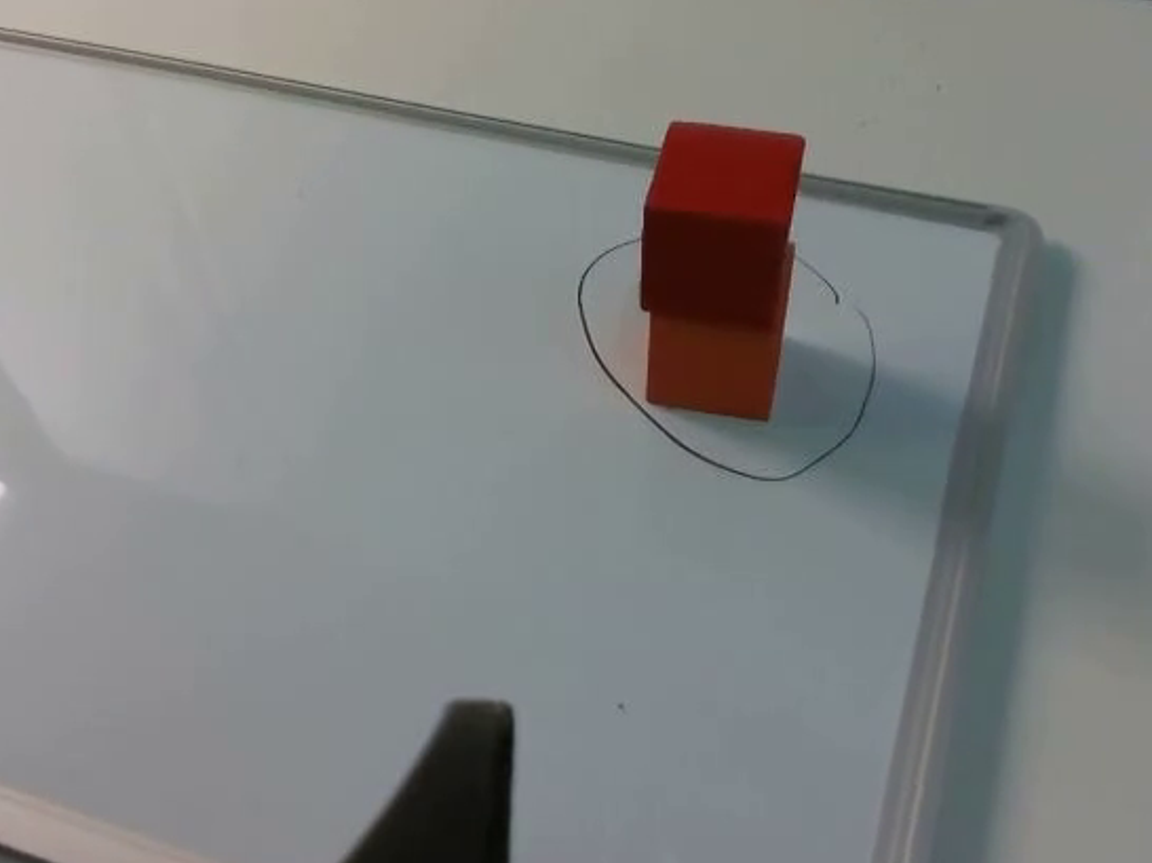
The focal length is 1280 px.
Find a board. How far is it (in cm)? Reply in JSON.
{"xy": [281, 456], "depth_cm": 49.4}
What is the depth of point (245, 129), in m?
0.64
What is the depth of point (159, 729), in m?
0.42
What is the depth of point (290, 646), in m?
0.44
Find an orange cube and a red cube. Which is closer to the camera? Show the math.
Orange cube: at (707, 366), depth ≈ 48.0 cm
Red cube: at (726, 182), depth ≈ 43.2 cm
Compare the depths: 43.2 < 48.0
Closer to the camera: red cube
